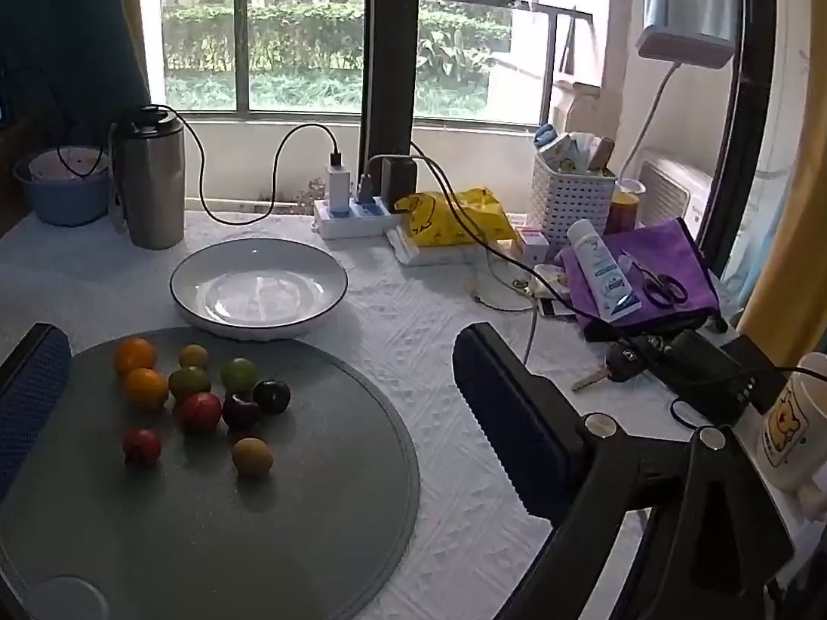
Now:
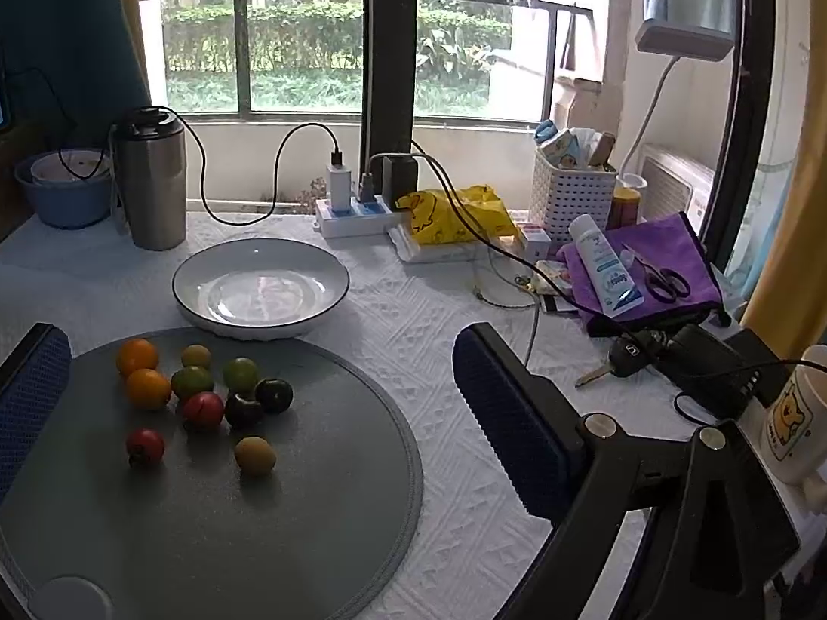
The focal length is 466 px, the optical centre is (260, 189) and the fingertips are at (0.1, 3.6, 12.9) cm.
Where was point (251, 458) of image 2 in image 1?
[248, 459]
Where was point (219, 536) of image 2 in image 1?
[217, 536]
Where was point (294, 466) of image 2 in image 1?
[292, 467]
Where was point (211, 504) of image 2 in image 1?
[208, 505]
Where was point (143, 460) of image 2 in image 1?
[140, 460]
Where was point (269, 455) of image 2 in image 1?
[267, 456]
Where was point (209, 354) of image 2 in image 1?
[207, 354]
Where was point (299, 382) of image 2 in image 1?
[297, 383]
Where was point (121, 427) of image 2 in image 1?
[118, 427]
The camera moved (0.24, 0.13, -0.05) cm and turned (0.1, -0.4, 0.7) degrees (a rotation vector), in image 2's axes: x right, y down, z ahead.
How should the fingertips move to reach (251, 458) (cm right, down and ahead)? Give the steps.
In image 1: (248, 459)
Lens distortion: too large to triangulate
Depth ≈ 27.1 cm
Right of the camera ≈ -0.6 cm
Down from the camera ≈ 17.7 cm
From the fingertips = (right, down, depth) - fingertips = (-0.6, 17.7, 27.1) - (0.1, 3.6, 12.9) = (-0.7, 14.1, 14.2) cm
Is that point where the fingertips would close? no
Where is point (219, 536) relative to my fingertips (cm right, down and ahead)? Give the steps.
In image 1: (217, 536)
Lens distortion: too large to triangulate
Depth ≈ 22.9 cm
Right of the camera ≈ -2.5 cm
Down from the camera ≈ 21.5 cm
From the fingertips = (right, down, depth) - fingertips = (-2.5, 21.5, 22.9) - (0.1, 3.6, 12.9) = (-2.6, 17.9, 10.0) cm
Is that point where the fingertips would close? no
